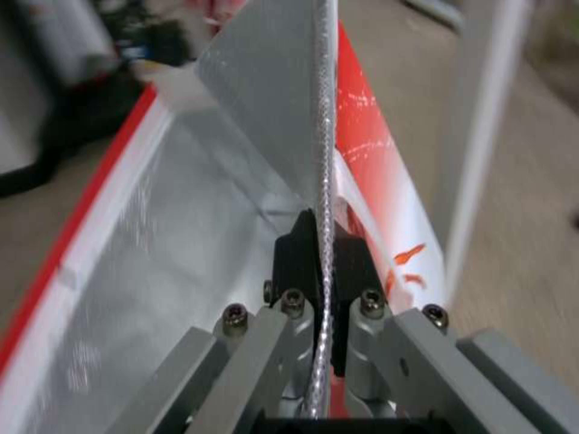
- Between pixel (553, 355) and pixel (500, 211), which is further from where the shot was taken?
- Pixel (500, 211)
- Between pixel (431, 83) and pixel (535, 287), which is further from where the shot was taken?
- Pixel (431, 83)
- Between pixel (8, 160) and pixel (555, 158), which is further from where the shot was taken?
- Pixel (8, 160)
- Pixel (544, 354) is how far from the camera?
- 37.9 cm
